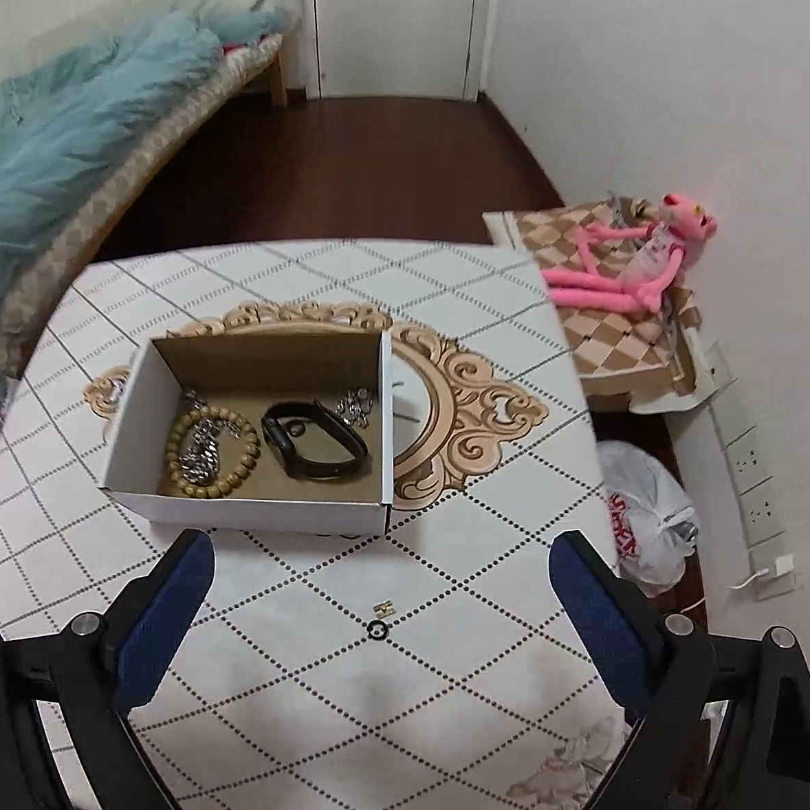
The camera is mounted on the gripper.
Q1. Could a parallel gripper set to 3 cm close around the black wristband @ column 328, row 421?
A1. nope

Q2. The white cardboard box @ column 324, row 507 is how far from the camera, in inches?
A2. 9 in

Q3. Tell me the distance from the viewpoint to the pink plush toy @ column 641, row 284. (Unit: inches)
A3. 25 in

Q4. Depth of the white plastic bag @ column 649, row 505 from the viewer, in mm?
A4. 566 mm

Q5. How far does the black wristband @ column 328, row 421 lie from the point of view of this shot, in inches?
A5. 12 in

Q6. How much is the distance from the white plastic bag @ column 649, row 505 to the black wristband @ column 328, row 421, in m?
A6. 0.55 m

